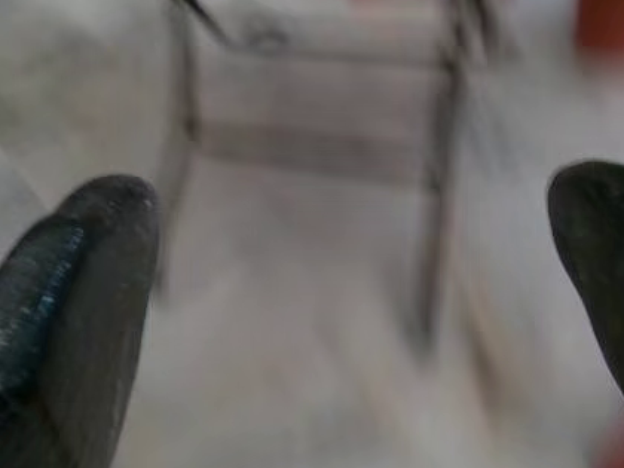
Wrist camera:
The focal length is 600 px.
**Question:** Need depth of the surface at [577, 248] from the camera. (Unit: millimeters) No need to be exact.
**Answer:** 94 millimetres.

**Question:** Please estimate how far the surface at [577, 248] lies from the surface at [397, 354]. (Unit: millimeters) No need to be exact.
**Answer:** 768 millimetres.

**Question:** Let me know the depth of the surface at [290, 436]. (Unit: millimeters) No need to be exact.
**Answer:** 825 millimetres.

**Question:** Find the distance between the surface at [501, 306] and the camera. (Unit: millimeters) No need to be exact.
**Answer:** 839 millimetres.

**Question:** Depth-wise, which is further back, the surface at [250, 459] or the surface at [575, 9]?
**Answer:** The surface at [575, 9].

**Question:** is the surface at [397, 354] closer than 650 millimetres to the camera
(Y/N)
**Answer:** N.

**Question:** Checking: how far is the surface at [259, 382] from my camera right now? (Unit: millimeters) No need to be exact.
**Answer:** 866 millimetres.

